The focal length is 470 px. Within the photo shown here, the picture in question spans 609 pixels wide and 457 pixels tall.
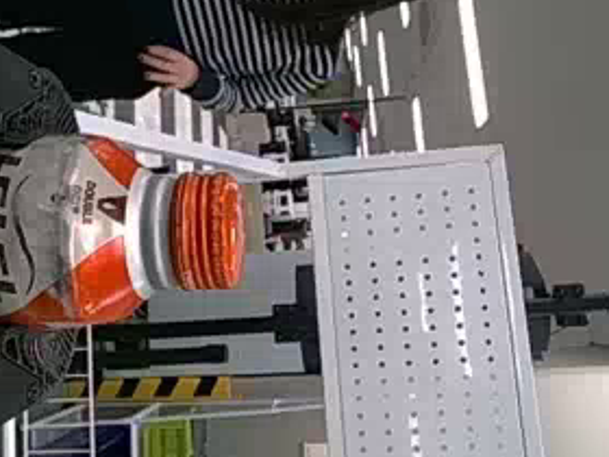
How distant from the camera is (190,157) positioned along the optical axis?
0.392 m

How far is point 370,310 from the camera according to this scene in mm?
470

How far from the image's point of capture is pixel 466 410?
0.459m

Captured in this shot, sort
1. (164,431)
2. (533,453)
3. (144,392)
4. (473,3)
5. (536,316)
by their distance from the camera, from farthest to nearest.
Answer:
(473,3) > (144,392) > (164,431) > (536,316) > (533,453)

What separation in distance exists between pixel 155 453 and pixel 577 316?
1.506 m

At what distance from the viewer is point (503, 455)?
0.453 metres

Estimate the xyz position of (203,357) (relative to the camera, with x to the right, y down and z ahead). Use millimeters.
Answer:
(-353, 450, 1599)

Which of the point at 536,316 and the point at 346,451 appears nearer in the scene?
the point at 346,451

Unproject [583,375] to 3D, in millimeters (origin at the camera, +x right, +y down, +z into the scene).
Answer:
(1123, 598, 2043)

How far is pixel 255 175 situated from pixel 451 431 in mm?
307

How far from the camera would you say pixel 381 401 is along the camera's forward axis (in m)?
0.460

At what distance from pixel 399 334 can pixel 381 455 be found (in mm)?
116

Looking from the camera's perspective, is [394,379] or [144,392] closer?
[394,379]

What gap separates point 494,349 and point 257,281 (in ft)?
6.009

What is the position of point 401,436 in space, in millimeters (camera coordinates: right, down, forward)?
(90, 197, 457)

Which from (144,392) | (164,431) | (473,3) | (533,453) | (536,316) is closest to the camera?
(533,453)

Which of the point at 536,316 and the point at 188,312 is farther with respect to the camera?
the point at 188,312

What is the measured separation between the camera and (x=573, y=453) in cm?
200.2

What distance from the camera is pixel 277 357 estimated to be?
7.008ft

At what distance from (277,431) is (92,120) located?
6.467 feet

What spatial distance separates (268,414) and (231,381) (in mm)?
226

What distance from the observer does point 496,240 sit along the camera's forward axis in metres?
0.475

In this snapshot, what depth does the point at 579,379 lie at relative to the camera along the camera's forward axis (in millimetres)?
2039
